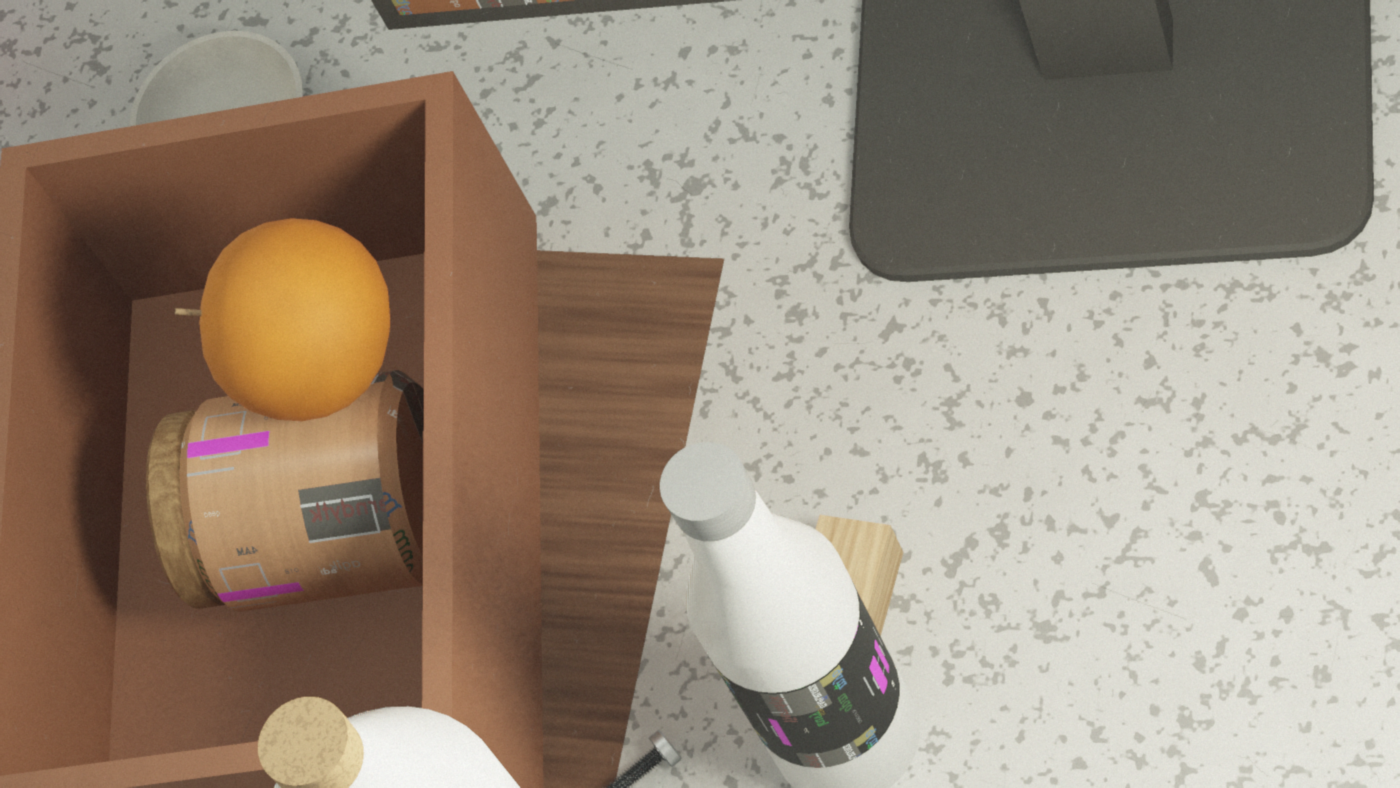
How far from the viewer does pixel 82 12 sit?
170.3cm

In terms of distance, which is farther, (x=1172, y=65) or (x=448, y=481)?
(x=1172, y=65)

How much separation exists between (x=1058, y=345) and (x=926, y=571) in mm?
113

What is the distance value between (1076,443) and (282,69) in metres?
0.420

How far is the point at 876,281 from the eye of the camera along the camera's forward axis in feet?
5.005

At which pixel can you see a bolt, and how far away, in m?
[648,761], 1.437 m

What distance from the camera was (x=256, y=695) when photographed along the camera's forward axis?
4.936 feet

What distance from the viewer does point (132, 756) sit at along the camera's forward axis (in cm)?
150.6

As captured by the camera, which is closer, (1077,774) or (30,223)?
(1077,774)

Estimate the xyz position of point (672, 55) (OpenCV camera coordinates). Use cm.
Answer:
(-1.2, -15.1, 160.6)

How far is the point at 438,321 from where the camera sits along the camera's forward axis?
1.426 metres

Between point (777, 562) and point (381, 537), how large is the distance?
0.231 metres

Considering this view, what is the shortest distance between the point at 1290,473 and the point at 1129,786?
14.6 centimetres

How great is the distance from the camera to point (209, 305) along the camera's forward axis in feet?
4.650

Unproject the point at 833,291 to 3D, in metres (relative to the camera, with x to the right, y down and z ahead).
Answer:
(0.057, -0.044, 1.528)

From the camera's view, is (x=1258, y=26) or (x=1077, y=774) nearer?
(x=1077, y=774)

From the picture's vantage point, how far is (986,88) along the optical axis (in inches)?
60.80

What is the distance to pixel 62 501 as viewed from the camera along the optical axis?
150.0cm

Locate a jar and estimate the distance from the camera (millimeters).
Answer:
(290, 500), 1446 millimeters
